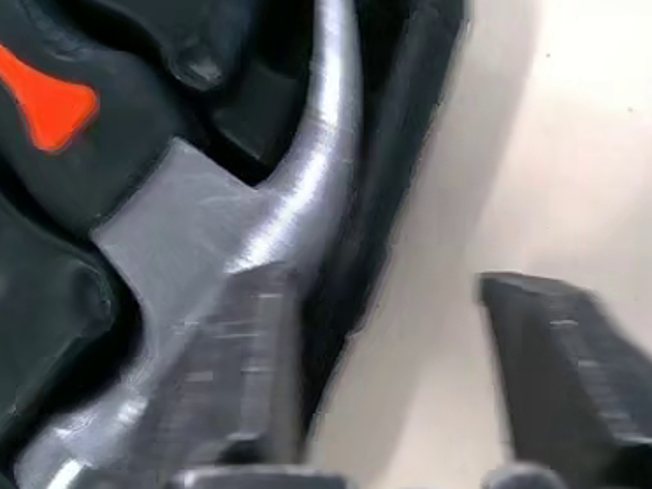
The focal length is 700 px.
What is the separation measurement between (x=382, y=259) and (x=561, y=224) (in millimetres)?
38

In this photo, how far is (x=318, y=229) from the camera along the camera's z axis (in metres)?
0.106

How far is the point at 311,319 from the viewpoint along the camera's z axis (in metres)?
0.105

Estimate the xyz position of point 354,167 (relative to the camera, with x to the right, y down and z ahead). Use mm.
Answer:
(4, -12, 108)

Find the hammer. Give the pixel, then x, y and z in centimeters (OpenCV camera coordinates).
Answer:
(229, 273), at (-1.5, 0.4, 10.6)

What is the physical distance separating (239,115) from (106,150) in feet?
0.075

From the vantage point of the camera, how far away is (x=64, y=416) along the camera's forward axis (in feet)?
0.382

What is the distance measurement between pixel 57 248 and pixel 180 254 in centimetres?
2.6

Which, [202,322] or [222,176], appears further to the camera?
[222,176]

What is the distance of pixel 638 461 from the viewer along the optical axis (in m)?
0.064

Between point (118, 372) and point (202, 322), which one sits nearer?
point (202, 322)

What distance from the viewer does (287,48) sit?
121 millimetres

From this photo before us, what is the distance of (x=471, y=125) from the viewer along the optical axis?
12.9cm

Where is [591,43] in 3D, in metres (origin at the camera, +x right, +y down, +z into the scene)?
(0.048, -0.037, 0.127)

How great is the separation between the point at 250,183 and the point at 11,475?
0.218ft

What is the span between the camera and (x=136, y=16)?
4.78 inches

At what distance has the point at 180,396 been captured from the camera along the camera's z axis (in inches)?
2.77
